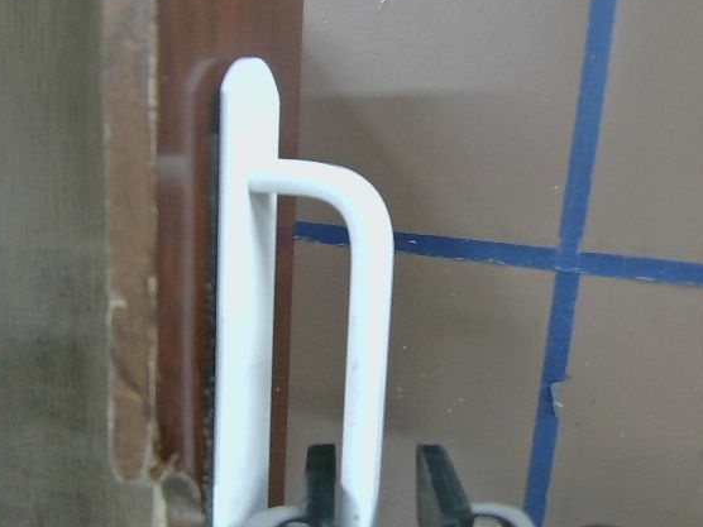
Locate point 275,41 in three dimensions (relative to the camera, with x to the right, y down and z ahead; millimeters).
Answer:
(-18, -53, 140)

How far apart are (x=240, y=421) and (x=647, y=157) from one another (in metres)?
0.197

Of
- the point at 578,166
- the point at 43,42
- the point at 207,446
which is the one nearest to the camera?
the point at 207,446

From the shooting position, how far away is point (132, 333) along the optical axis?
0.112 m

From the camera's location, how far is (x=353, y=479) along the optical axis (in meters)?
0.133

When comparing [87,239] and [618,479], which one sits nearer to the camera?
[87,239]

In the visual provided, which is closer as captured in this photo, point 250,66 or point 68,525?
point 250,66

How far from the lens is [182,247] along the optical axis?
0.115m

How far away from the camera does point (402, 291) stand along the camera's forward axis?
278mm

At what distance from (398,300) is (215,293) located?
16.3cm

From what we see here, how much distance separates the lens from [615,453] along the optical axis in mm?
257

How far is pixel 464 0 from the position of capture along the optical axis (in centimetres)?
25.2

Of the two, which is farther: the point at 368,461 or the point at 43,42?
the point at 43,42

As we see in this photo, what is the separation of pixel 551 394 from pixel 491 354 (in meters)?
0.031

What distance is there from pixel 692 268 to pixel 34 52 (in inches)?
9.76

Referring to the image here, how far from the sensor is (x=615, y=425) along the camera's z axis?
256 mm

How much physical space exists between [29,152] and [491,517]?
154mm

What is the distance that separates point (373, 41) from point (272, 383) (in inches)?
7.17

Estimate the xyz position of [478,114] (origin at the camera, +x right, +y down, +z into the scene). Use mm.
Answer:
(56, -65, 257)

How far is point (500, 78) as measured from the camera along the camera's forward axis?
0.252 meters

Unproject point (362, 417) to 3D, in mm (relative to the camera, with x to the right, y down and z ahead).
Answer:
(2, 34, 129)

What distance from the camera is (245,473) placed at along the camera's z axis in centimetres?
13.2

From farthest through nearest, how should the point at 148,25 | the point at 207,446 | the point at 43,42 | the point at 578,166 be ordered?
the point at 578,166
the point at 43,42
the point at 207,446
the point at 148,25
